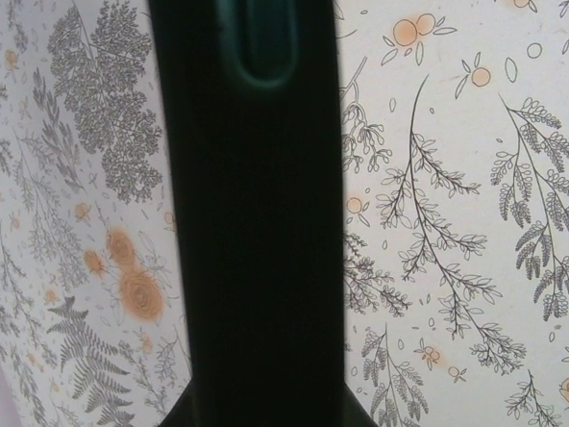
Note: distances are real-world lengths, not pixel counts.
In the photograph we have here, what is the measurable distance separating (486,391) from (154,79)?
27.9 cm

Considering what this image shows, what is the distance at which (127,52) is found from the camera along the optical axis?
28.5 cm

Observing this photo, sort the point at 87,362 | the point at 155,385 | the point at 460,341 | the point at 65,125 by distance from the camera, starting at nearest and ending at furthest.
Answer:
the point at 460,341
the point at 65,125
the point at 155,385
the point at 87,362

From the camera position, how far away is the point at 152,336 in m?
0.34

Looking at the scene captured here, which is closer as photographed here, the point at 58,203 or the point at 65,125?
the point at 65,125

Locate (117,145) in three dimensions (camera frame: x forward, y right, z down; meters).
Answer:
(0.308, -0.127, -0.052)

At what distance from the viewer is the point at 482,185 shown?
0.21 meters

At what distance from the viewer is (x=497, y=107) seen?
201 millimetres

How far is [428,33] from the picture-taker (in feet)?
0.68

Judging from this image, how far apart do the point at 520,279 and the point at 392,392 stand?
102 millimetres

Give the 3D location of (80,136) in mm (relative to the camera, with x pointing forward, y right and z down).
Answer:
(323, -165, -62)

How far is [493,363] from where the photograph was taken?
0.23 metres

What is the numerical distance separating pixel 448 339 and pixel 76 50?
323 millimetres

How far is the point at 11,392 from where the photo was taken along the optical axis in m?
0.46

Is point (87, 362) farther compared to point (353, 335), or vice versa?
point (87, 362)

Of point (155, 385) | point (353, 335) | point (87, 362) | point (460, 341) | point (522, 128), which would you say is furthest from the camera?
point (87, 362)

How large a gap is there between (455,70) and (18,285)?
0.43 meters

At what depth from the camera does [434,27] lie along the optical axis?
204mm

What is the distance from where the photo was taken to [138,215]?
0.32 m

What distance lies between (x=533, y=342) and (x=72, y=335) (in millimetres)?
373

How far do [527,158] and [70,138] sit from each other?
0.32 meters

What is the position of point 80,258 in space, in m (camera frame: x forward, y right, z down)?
(0.356, -0.181, 0.039)

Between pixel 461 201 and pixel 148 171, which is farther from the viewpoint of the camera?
pixel 148 171
